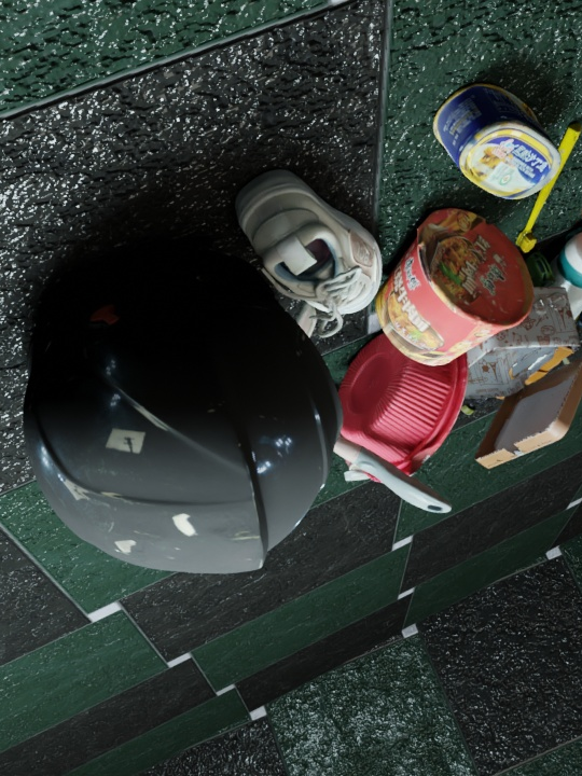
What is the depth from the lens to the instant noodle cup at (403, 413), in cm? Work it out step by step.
Opposite edges: (464, 353), (404, 473)
Actual size parallel to the image plane ≈ 15.1 cm
Size in the image = √((464 - 404)² + (473 - 353)²) = 134 px
Focal length ≈ 990 px
Depth = focal length × actual size / size in the image = 990 × 15.1 / 134 = 111.6 cm
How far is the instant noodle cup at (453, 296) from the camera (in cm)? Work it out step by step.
Opposite edges: (496, 226), (414, 361)
Actual size parallel to the image plane ≈ 15.9 cm
Size in the image = √((496 - 414)² + (361 - 226)²) = 158 px
Depth = focal length × actual size / size in the image = 990 × 15.9 / 158 = 99.6 cm
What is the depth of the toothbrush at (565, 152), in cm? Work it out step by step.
Opposite edges: (580, 123), (520, 251)
Actual size parallel to the image plane ≈ 14.7 cm
Size in the image = √((580 - 520)² + (251 - 123)²) = 141 px
Depth = focal length × actual size / size in the image = 990 × 14.7 / 141 = 103.2 cm
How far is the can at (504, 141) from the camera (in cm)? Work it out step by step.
Opposite edges: (457, 90), (535, 193)
Actual size parallel to the image plane ≈ 11.4 cm
Size in the image = √((535 - 457)² + (193 - 90)²) = 129 px
Depth = focal length × actual size / size in the image = 990 × 11.4 / 129 = 87.5 cm
